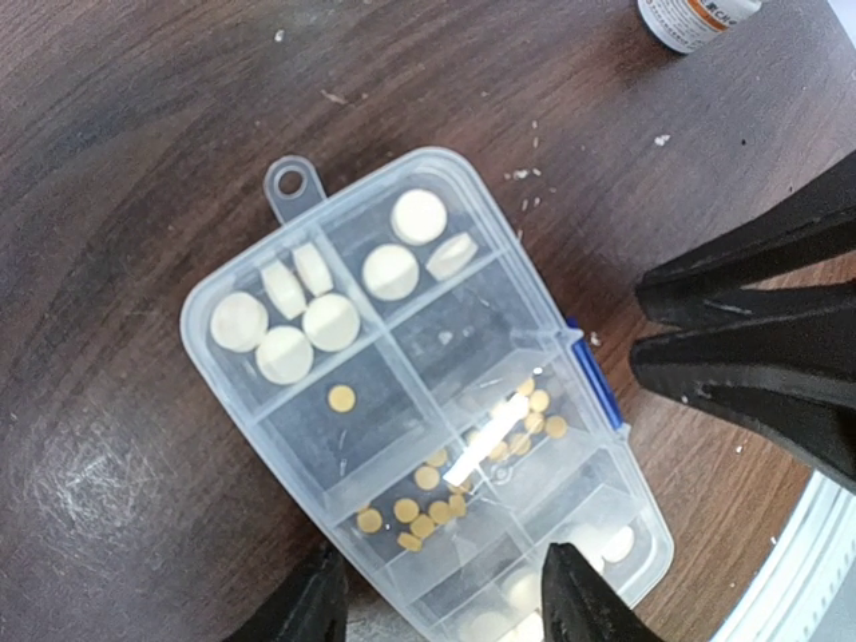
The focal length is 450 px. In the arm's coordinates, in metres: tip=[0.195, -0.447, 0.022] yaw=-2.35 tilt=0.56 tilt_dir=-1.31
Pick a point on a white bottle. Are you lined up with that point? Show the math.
White bottle: at (685, 26)
Going straight down, the gripper lands at: (433, 551)
Gap right in the image: about 0.092 m
Gap up in the image: about 0.169 m
Image right, in the arm's axes = (cos(yaw), sin(yaw)) = (cos(-2.35), sin(-2.35)) = (-0.703, -0.711)
Image up, in the arm's axes = (-sin(yaw), cos(yaw)) = (0.711, -0.703)
Move = gap right * image right + gap up * image up = 0.092 * (-0.703, -0.711) + 0.169 * (0.711, -0.703) = (0.055, -0.184) m
Target = tip + move = (0.195, -0.447) + (0.055, -0.184) = (0.250, -0.631) m
Distance to move = sqrt(0.055^2 + (-0.184)^2) = 0.192 m
Lined up (within 0.02 m)? 0.192 >= 0.02, so no
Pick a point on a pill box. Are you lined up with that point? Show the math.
Pill box: at (479, 417)
Going straight down, the gripper lands at: (433, 551)
Gap right in the image: about 0.012 m
Gap up in the image: about 0.034 m
Image right, in the arm's axes = (cos(yaw), sin(yaw)) = (cos(-2.35), sin(-2.35)) = (-0.703, -0.711)
Image up, in the arm's axes = (-sin(yaw), cos(yaw)) = (0.711, -0.703)
Move = gap right * image right + gap up * image up = 0.012 * (-0.703, -0.711) + 0.034 * (0.711, -0.703) = (0.016, -0.032) m
Target = tip + move = (0.195, -0.447) + (0.016, -0.032) = (0.211, -0.479) m
Distance to move = sqrt(0.016^2 + (-0.032)^2) = 0.036 m
Lined up (within 0.02 m)? 0.036 >= 0.02, so no
